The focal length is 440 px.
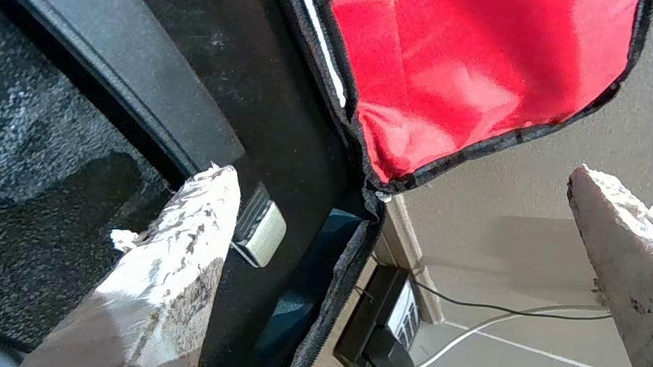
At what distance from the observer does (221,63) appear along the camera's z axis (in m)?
0.203

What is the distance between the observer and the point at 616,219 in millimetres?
89

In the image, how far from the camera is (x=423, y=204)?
1.751ft

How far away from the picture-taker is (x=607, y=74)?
0.870 feet

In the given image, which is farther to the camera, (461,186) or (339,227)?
(461,186)

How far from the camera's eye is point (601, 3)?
0.770ft

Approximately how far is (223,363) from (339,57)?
6.94 inches

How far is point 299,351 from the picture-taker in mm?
228

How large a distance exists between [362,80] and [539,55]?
0.355ft

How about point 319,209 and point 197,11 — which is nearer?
point 197,11

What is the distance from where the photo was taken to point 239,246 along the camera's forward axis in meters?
0.206

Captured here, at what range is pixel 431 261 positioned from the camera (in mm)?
641

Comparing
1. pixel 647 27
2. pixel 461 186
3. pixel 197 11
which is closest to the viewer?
pixel 197 11

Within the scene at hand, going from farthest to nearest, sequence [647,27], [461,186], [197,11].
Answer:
[461,186]
[647,27]
[197,11]

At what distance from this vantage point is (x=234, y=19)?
0.674 ft

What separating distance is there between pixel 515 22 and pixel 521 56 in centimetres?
2.3

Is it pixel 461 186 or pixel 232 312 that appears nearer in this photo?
pixel 232 312

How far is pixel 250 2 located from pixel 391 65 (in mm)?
90

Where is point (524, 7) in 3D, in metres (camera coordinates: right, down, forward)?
(0.111, -0.099, 0.239)

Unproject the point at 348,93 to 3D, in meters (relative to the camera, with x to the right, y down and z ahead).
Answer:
(0.014, -0.053, 0.261)

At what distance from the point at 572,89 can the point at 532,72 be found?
31mm

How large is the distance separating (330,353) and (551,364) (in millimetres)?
364

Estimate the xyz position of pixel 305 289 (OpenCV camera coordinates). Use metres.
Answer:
(-0.012, 0.062, 0.254)
